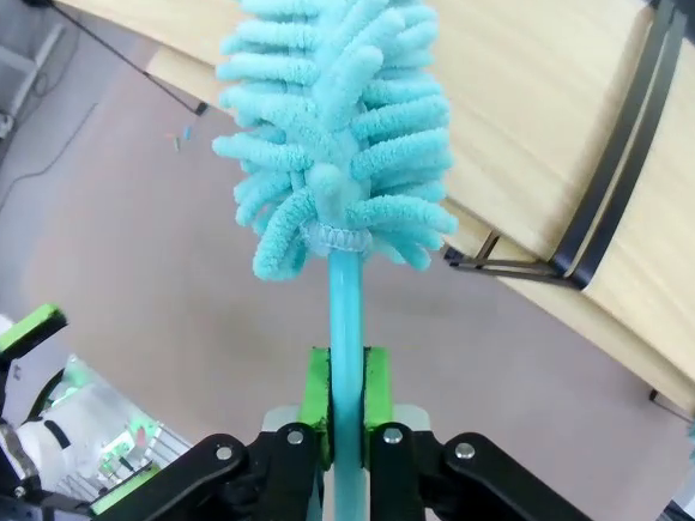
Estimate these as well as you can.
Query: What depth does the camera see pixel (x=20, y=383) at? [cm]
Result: It's about 132.9 cm away.
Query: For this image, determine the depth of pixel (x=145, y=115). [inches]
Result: Its depth is about 22.9 in.
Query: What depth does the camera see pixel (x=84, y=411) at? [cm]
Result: Its depth is about 66.0 cm.
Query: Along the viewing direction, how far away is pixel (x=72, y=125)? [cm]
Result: The depth is 155.7 cm.
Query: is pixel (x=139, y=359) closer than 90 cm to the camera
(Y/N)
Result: Y
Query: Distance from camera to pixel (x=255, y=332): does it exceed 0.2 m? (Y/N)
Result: Y
